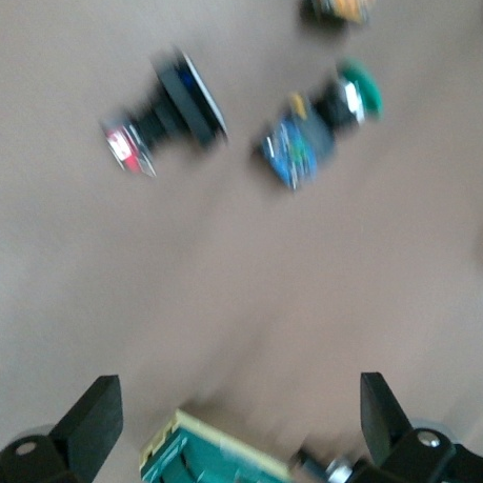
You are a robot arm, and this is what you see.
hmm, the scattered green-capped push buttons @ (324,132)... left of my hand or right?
right
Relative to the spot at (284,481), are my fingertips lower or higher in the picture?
higher
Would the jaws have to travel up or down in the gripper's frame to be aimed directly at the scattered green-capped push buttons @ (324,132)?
up
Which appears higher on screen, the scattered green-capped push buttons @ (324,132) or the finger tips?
the scattered green-capped push buttons @ (324,132)
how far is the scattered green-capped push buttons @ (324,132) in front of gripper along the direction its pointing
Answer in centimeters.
9.0
